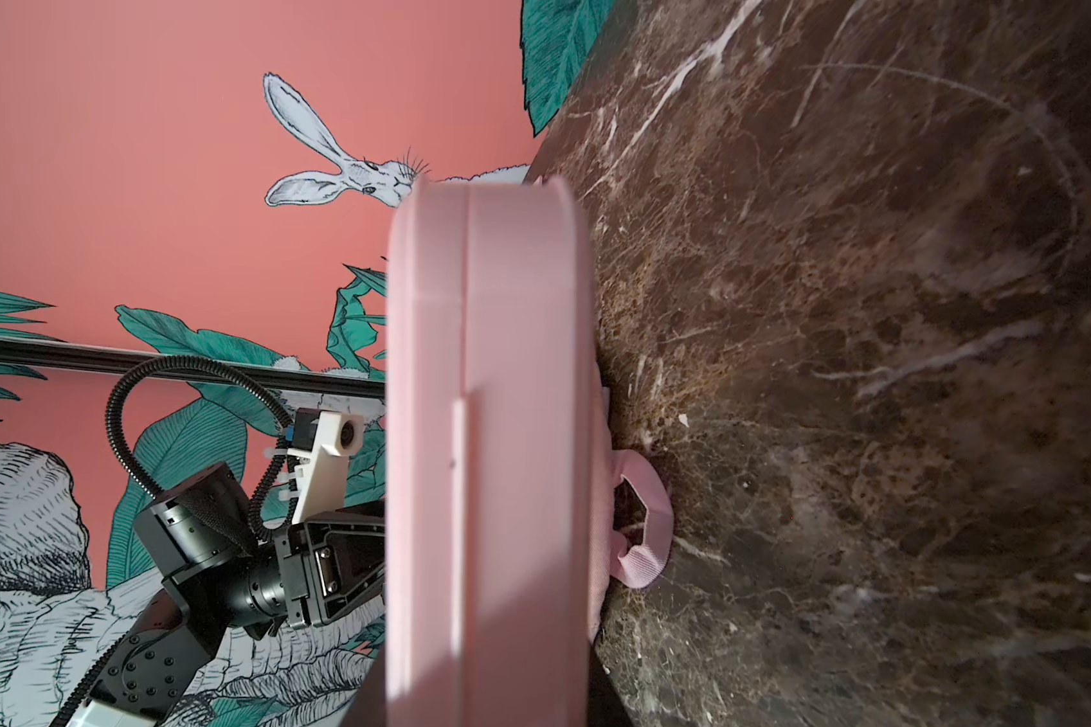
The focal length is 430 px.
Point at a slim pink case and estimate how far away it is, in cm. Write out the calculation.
Location: (492, 380)
Endpoints: (387, 474), (589, 475)
Span in the image = √((589 − 387)² + (475 − 474)²) = 202 px
Actual span ≈ 2.6 cm
Depth = focal length × actual span ÷ span in the image = 430 × 2.6 ÷ 202 = 5.5 cm
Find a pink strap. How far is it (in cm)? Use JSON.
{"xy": [638, 563], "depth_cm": 23.6}
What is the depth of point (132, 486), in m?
0.791
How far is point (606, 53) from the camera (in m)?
0.347
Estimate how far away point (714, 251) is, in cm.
23.0
